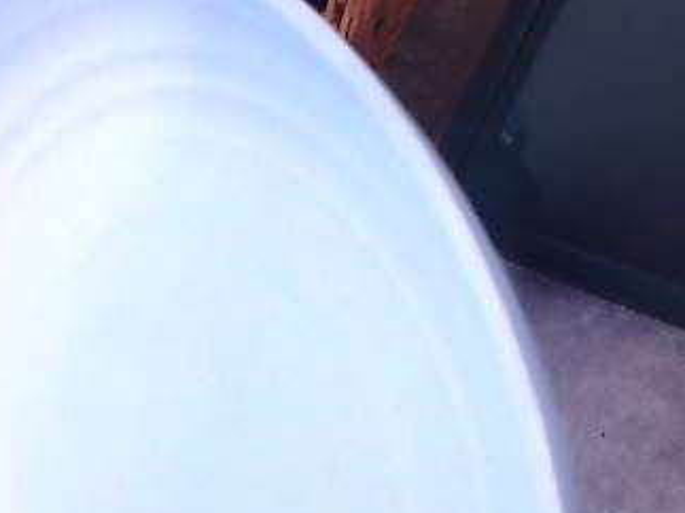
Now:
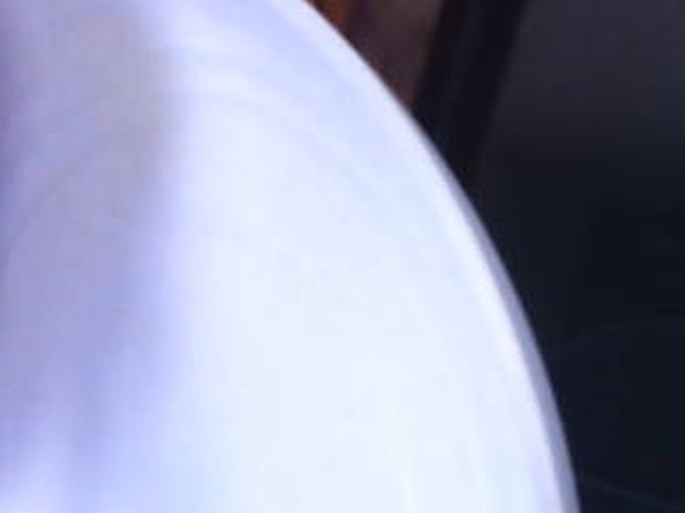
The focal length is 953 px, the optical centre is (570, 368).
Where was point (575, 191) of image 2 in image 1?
[639, 70]
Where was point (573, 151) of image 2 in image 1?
[642, 42]
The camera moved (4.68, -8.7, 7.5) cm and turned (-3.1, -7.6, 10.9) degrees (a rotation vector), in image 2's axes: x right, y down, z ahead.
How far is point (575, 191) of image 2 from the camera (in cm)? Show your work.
In image 1: (639, 70)
Lens distortion: small
Corrected for the turn = (639, 70) rotated by (3.1, 7.6, -10.9) degrees = (705, -13)
Disparity in y = -13 - 191 = -204 px
Pixels from centre = -13 - 368 = -381 px
Depth = (focal length * move down - pixels from centre * move ahead) / disparity = (953 * (-8.7) - (-381) * 7.5) / (-204) = (-8291.1 - (-2857.5)) / (-204) = -5433.6 / (-204) = 26.6 cm
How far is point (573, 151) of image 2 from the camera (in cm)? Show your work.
In image 1: (642, 42)
Lens distortion: small
Corrected for the turn = (642, 42) rotated by (3.1, 7.6, -10.9) degrees = (702, -42)
Disparity in y = -42 - 151 = -193 px
Pixels from centre = -42 - 368 = -410 px
Depth = (focal length * move down - pixels from centre * move ahead) / disparity = (953 * (-8.7) - (-410) * 7.5) / (-193) = (-8291.1 - (-3075)) / (-193) = -5216.1 / (-193) = 27.0 cm
